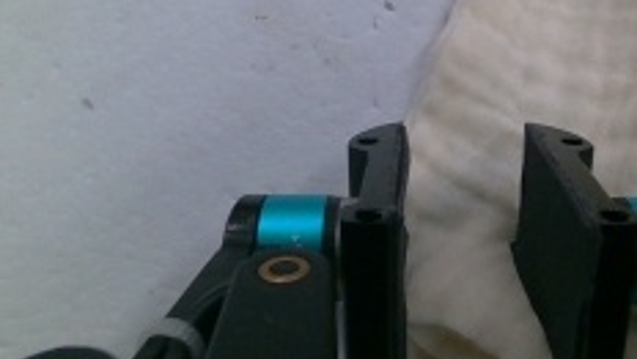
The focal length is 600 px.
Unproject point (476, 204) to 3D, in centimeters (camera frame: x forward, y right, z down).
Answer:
(9.7, 2.6, 0.4)

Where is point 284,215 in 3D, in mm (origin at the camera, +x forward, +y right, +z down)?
(83, -4, 5)

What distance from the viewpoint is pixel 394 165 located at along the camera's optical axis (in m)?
0.083

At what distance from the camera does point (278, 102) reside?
12.2 centimetres

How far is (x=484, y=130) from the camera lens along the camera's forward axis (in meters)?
0.102

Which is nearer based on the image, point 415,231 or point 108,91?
point 415,231

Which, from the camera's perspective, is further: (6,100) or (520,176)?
(6,100)

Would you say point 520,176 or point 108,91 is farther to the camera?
point 108,91

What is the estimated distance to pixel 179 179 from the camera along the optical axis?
11.8 centimetres

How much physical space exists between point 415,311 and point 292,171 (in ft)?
0.128

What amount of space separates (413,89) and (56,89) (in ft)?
0.230

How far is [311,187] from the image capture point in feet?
0.381

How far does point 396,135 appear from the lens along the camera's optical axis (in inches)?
3.65

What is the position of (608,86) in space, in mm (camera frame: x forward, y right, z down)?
(109, 57, -18)

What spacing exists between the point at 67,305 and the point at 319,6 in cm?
7.5

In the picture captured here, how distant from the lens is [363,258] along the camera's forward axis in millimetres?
73

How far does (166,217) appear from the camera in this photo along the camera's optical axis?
11.6cm

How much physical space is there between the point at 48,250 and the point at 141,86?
3.5 cm

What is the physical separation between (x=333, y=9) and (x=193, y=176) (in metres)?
0.046

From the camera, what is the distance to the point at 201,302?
2.89 inches

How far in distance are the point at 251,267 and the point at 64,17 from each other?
0.276 ft
